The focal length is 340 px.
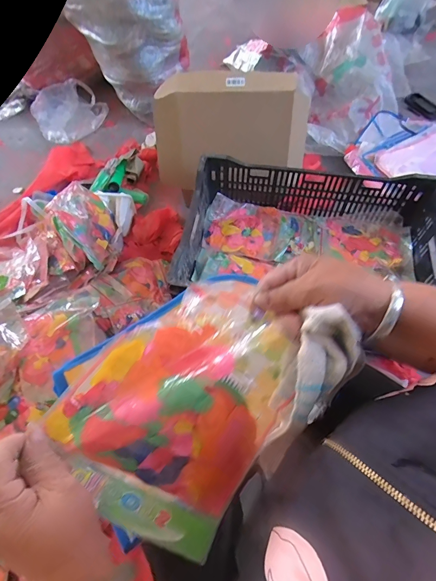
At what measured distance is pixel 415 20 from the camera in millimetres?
1896

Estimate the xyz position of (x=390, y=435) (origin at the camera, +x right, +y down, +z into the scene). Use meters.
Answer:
(0.106, 0.089, 0.207)

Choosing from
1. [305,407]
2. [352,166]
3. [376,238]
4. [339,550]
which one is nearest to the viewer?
[339,550]

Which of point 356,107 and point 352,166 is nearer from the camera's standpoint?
point 352,166

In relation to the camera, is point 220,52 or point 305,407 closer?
point 305,407

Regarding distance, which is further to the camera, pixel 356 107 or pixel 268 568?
pixel 356 107

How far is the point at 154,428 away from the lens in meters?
0.277

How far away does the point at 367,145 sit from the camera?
119.1cm

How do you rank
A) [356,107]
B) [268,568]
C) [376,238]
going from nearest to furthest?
[268,568], [376,238], [356,107]

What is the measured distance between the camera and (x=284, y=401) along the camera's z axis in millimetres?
300

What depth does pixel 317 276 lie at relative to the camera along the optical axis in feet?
0.947

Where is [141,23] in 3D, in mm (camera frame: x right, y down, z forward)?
(-258, -899, 1130)

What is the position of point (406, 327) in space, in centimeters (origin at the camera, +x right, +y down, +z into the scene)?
(16.0, 3.1, 28.4)

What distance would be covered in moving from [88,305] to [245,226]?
0.462 m

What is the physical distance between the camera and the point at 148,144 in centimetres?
125.5

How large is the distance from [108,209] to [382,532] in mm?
979

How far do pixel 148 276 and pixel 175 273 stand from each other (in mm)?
260

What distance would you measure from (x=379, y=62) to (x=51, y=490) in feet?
5.428

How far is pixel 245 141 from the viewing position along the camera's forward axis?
3.188 feet

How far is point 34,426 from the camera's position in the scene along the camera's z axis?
26.7 centimetres

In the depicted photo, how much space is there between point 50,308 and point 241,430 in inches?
26.67

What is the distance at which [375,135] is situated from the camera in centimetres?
120.4

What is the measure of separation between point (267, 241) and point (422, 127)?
786 mm
